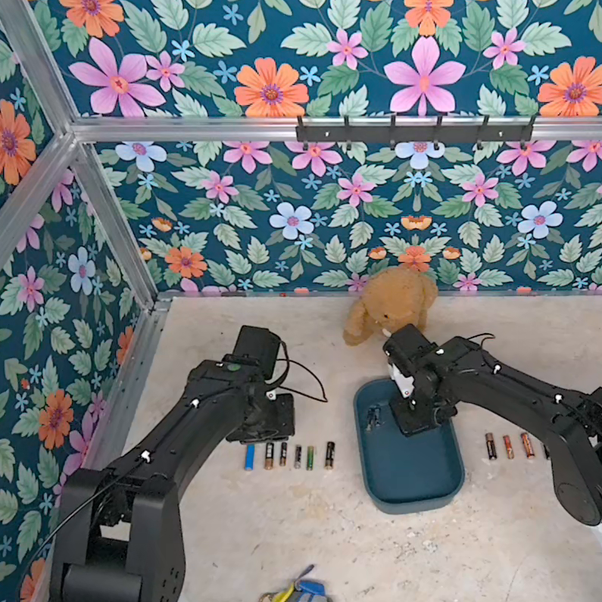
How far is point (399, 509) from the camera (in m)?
0.92
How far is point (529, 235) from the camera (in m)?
1.16
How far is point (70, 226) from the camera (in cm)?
99.8
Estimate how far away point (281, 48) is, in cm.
85.9
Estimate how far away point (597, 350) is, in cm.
114.3
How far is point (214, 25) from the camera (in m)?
0.83
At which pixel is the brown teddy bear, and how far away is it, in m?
(389, 295), 0.982 m
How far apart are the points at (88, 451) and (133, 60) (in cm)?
69.1
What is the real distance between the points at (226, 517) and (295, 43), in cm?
76.2
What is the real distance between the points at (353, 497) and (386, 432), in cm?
13.4
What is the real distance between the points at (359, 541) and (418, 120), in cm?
71.4
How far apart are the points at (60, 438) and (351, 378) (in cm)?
52.5
